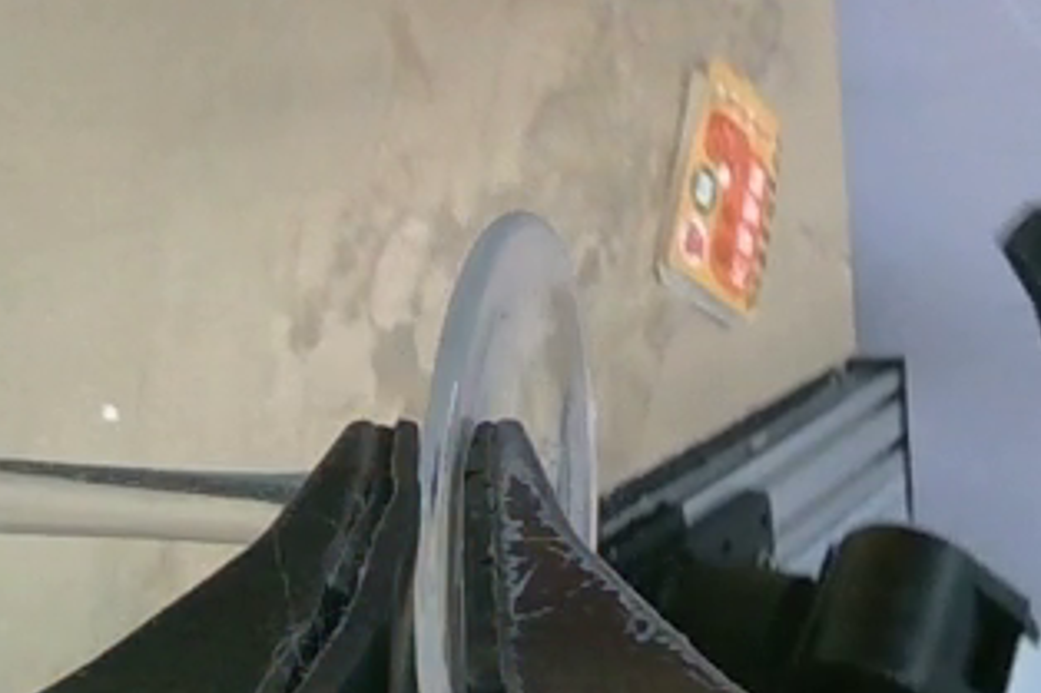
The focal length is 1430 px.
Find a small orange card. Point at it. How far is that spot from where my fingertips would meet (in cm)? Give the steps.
Where the fingertips would meet: at (443, 451), depth ≈ 14.8 cm
Small orange card: at (717, 190), depth ≈ 67.4 cm
Forward = object depth - fingertip depth = 67.4 - 14.8 = 52.6 cm
Right of the fingertips ≈ 10.2 cm
Down from the fingertips ≈ -3.4 cm
Total distance = √(forward² + right² + down²) = √(52.6² + 10.2² + (-3.4)²) = 53.7 cm
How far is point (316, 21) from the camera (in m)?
0.46
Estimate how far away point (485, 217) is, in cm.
53.9
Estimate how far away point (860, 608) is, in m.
0.54
